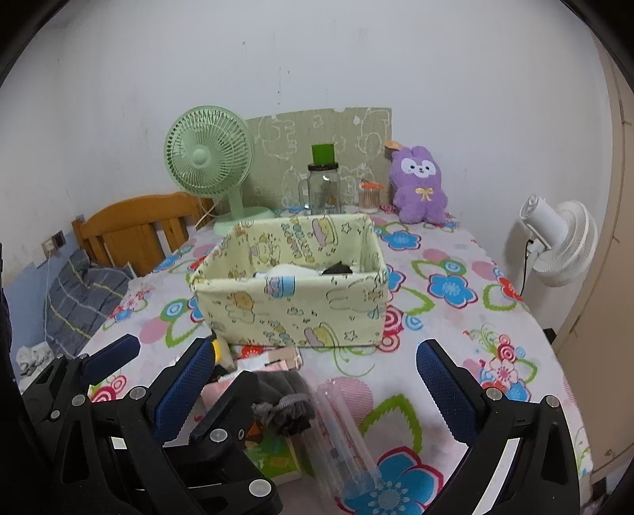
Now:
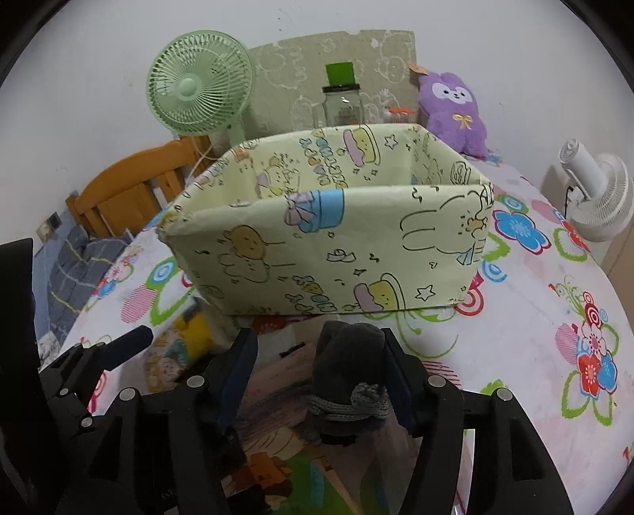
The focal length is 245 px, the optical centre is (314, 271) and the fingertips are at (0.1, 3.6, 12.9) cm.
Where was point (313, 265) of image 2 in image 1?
[279, 315]
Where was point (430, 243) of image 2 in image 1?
[347, 306]
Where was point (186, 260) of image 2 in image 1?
[206, 305]
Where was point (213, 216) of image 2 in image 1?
[226, 283]
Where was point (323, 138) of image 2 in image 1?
[298, 224]
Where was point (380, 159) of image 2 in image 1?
[338, 240]
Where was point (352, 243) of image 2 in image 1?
[300, 304]
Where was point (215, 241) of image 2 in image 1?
[225, 297]
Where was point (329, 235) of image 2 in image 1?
[288, 299]
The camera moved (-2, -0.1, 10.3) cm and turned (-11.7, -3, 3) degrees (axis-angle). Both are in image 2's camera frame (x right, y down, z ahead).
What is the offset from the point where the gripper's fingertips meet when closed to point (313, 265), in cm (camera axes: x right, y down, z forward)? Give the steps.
In image 1: (279, 315)
Lens distortion: small
Without the rotation = (279, 315) rotated by (11.7, 3, -3) degrees = (293, 266)
Shift in x = 293 - 313 = -20 px
Pixels from centre = 293 - 314 = -21 px
Depth = (focal length · move right - pixels from centre · move ahead) / shift = (245 · (-2) - (-21) · 10.3) / (-20) = (-490 - (-216.3)) / (-20) = -273.7 / (-20) = 13.7 cm
Right of the camera = (x - centre x) · depth / focal length = (313 - 314) · 13.7 / 245 = -0.1 cm
Down from the camera = (y - centre y) · depth / focal length = (265 - 271) · 13.7 / 245 = -0.3 cm
From the fingertips = (right, down, depth) - fingertips = (-0.1, -0.3, 13.7) - (0.1, 3.6, 12.9) = (-0.2, -3.9, 0.8) cm
Would closing now pinch that exact spot? no
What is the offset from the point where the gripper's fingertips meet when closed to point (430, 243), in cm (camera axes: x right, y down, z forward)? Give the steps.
In image 1: (347, 306)
Lens distortion: too large to triangulate
Depth ≈ 11.8 cm
Right of the camera ≈ 6.1 cm
Down from the camera ≈ -1.5 cm
From the fingertips = (right, down, depth) - fingertips = (6.1, -1.5, 11.8) - (0.1, 3.6, 12.9) = (6.0, -5.1, -1.1) cm
Would closing now pinch that exact spot? no
